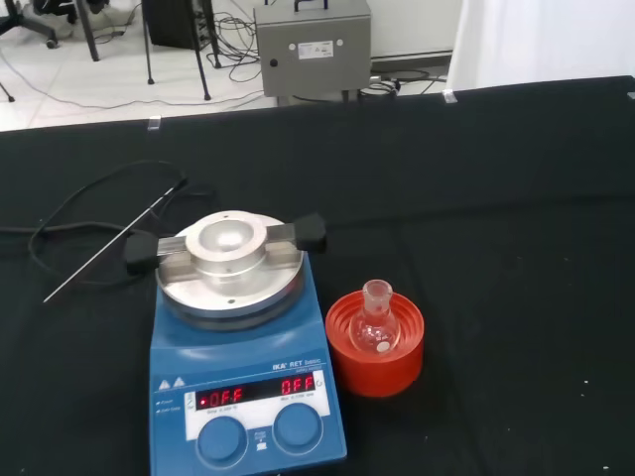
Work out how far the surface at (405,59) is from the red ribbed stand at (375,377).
about 2386mm
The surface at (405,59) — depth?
about 2722mm
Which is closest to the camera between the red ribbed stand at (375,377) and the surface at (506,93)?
the red ribbed stand at (375,377)
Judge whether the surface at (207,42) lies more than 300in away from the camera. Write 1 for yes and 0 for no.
0
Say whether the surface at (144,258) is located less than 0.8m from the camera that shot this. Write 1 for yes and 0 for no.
1
